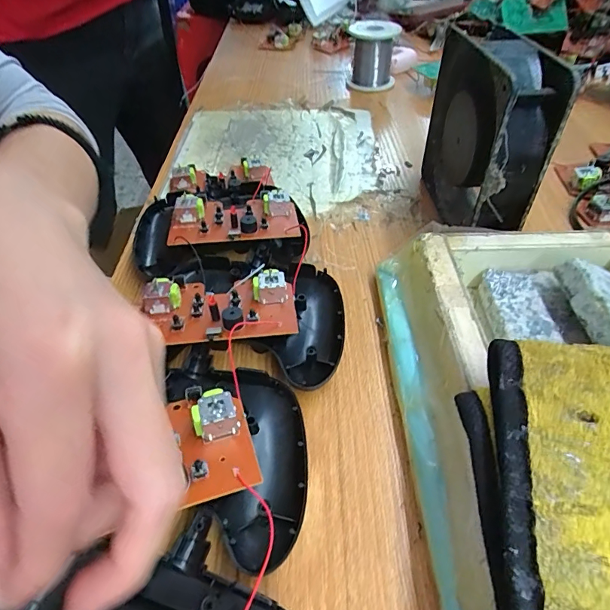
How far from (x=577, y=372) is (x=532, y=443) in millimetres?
37

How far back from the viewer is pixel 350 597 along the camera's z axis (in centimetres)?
17.1

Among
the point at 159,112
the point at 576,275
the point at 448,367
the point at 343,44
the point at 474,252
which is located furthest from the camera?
the point at 159,112

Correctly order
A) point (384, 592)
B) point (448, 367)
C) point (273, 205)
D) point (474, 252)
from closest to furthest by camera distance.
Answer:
point (384, 592), point (448, 367), point (474, 252), point (273, 205)

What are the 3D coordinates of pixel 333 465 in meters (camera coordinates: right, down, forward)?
(0.014, 0.079, 0.207)

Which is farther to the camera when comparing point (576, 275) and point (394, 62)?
point (394, 62)

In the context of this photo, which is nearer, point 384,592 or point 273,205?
point 384,592

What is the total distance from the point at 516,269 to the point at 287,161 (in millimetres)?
243

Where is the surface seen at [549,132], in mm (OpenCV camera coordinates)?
(149, -105, 256)

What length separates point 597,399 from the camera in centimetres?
15.9

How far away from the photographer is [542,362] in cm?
16.6

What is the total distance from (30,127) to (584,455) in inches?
12.00

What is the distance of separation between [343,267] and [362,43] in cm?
35.0

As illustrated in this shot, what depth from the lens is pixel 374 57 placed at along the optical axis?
1.695ft

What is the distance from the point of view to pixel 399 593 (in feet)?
0.56

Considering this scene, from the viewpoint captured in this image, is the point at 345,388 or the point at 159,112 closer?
the point at 345,388

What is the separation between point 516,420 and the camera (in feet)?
0.51

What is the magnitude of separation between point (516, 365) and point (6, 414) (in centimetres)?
16.7

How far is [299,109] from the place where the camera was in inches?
19.47

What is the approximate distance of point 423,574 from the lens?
0.17 metres

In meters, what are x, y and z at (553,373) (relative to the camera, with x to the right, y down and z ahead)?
(0.096, 0.026, 0.162)

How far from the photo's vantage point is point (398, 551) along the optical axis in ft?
0.60

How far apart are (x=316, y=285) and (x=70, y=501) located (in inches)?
7.71
